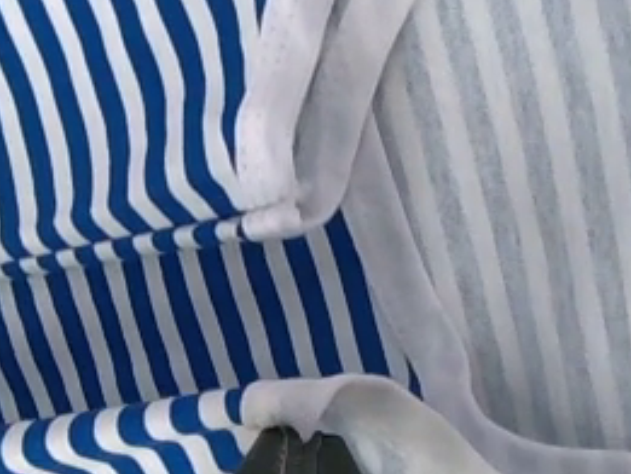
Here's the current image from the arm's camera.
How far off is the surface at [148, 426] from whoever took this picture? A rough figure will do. 19 cm
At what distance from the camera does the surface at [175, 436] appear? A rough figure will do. 18 cm
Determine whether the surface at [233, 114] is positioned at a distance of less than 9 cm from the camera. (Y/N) N
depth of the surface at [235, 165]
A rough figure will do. 19 cm
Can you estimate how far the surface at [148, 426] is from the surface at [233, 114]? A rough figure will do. 7 cm
